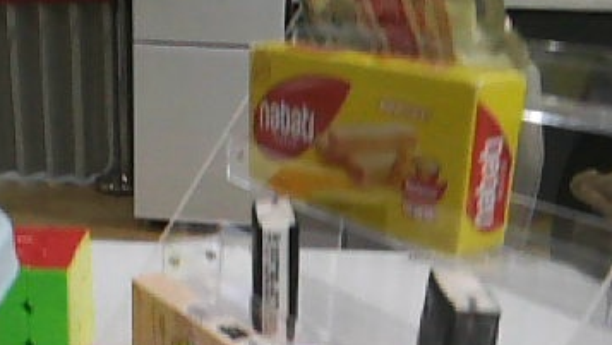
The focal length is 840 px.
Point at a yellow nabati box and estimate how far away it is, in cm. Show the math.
Position in the image: (395, 143)
Edges: (372, 226), (390, 59)
Apparent size = √((390 - 372)² + (226 - 59)²) = 168 px
Physical size ≈ 9.4 cm
Distance from the camera = focal length × physical size / apparent size = 840 × 9.4 / 168 = 47.0 cm
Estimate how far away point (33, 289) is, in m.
0.59
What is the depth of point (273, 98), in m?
0.55
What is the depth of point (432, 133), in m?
0.44
